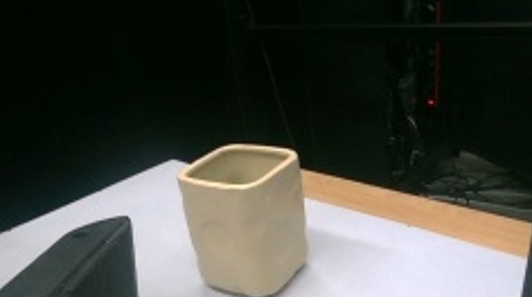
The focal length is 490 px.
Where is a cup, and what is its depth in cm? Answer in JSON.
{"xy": [244, 219], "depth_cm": 36.9}
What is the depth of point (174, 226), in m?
0.555
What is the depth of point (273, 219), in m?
0.383
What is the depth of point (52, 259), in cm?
8.1
